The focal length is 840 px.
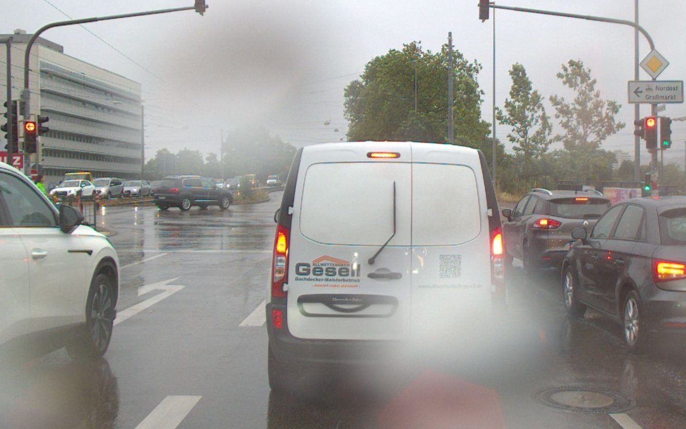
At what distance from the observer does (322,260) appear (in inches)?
228

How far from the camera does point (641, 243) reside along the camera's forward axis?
23.9ft

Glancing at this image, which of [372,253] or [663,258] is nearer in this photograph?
[372,253]

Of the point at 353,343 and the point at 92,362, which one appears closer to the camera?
the point at 353,343

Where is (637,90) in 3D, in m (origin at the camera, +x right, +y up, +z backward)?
(8.06, 3.23, -22.46)

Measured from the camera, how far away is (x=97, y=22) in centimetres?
2324

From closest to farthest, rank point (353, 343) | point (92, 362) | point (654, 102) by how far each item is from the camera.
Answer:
1. point (353, 343)
2. point (92, 362)
3. point (654, 102)

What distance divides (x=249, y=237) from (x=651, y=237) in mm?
3719

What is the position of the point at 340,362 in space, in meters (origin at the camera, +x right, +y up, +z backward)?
(-0.01, -0.95, -5.75)

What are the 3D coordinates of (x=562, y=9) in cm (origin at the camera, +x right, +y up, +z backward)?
(608, 542, -2279)

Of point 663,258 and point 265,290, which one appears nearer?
point 265,290

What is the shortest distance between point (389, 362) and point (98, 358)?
2802 mm

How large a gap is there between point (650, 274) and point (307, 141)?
11.2 ft

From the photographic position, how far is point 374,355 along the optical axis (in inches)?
224

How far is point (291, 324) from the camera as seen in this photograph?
5.83 m

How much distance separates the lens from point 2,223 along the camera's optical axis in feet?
18.7

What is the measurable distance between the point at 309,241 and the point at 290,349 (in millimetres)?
706

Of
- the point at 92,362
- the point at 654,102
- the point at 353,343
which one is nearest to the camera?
the point at 353,343

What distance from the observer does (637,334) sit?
7.58m

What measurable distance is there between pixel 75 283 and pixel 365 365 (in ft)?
7.84

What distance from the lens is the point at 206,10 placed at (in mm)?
22739

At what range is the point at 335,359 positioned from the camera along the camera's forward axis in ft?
18.7

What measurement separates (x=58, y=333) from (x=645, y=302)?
4914mm
